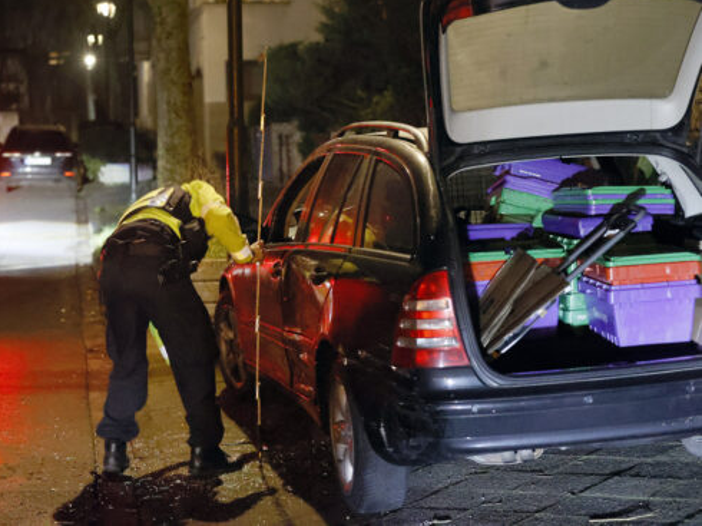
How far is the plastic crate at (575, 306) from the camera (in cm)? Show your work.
Endpoints: (571, 281), (575, 327)
Real span ≈ 22.4 cm
Span in the image = sqrt((575 - 571)^2 + (327 - 281)^2) = 46 px
Focal length ≈ 1250 px
Depth = focal length * real span / span in the image = 1250 * 22.4 / 46 = 608.7 cm
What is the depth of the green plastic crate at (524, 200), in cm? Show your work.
Endpoints: (489, 201), (552, 201)
Real span ≈ 33.1 cm
Span in the image = 552 - 489 = 63 px
Depth = focal length * real span / span in the image = 1250 * 33.1 / 63 = 656.7 cm
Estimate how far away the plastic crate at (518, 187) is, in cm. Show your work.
Endpoints: (493, 183), (555, 188)
Real span ≈ 33.2 cm
Span in the image = sqrt((555 - 493)^2 + (188 - 183)^2) = 62 px
Depth = focal length * real span / span in the image = 1250 * 33.2 / 62 = 669.4 cm
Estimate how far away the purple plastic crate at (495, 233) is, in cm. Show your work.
Endpoints: (466, 230), (532, 228)
Real span ≈ 32.5 cm
Span in the image = sqrt((532 - 466)^2 + (230 - 228)^2) = 66 px
Depth = focal length * real span / span in the image = 1250 * 32.5 / 66 = 615.5 cm
